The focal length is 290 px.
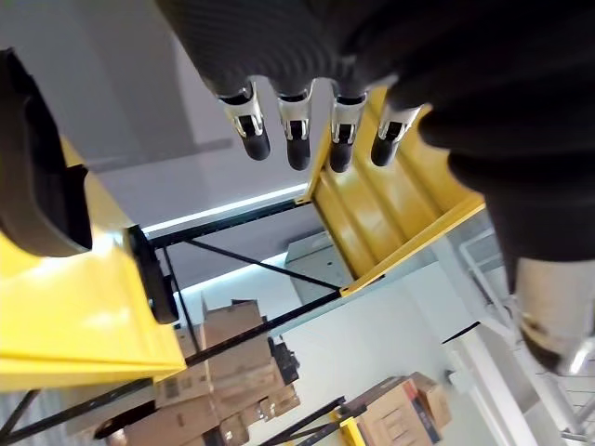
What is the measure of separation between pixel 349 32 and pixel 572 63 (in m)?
0.053

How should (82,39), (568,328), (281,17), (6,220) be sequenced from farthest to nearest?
(82,39)
(6,220)
(568,328)
(281,17)

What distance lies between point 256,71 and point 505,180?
8.7cm

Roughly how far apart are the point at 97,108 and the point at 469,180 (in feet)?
3.246

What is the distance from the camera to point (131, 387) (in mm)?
791

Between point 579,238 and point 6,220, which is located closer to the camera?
point 579,238

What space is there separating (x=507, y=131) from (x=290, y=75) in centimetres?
7.1

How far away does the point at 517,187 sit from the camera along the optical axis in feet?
0.254

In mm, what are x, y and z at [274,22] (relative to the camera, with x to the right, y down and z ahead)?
(-8, -62, 83)

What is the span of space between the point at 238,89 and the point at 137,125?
0.955 m

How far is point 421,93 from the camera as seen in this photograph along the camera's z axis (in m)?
0.082

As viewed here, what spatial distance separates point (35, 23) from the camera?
0.568 meters

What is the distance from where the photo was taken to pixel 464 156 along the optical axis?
8.8 cm

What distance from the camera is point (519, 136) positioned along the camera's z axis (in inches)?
2.71

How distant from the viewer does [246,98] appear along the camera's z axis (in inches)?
5.28

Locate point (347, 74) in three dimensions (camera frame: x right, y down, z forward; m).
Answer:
(0.015, -0.058, 0.102)

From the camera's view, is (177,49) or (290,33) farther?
(177,49)

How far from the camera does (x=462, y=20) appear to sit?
6.5cm

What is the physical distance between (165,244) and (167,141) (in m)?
0.349

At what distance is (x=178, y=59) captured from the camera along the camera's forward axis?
0.754 metres

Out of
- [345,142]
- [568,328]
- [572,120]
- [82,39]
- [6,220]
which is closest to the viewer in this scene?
[572,120]

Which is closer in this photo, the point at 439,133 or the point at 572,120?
the point at 572,120

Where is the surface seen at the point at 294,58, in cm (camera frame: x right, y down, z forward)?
(-0.3, -6.0, 9.5)
